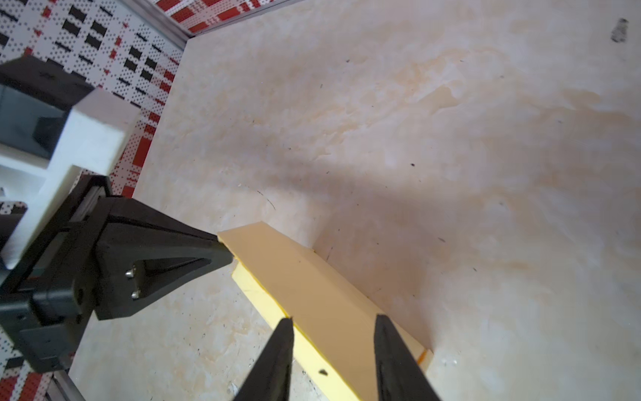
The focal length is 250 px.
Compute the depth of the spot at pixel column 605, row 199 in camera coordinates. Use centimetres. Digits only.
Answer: 18.1
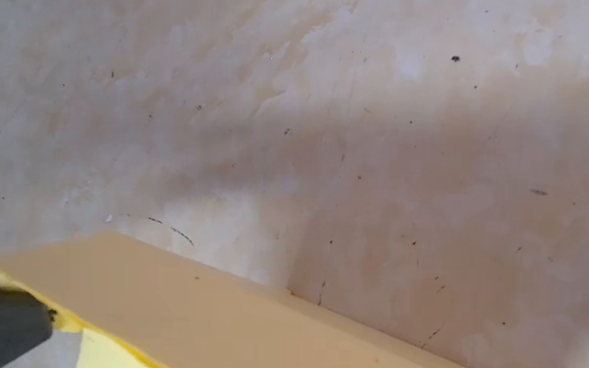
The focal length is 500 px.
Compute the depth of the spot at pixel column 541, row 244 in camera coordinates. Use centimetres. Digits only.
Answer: 19.5
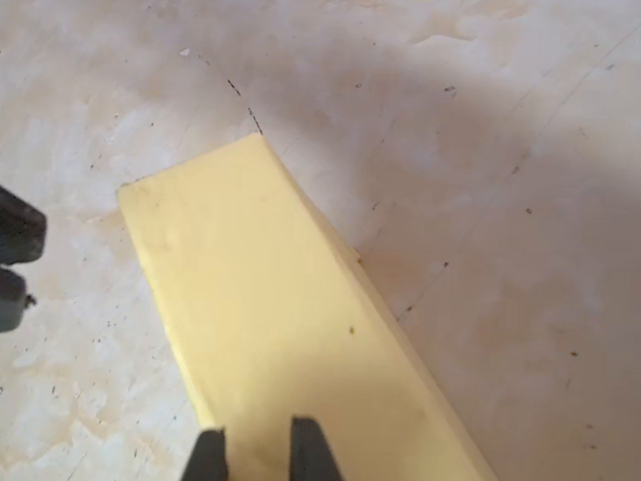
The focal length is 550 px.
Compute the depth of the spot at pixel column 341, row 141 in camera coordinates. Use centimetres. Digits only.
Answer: 25.0
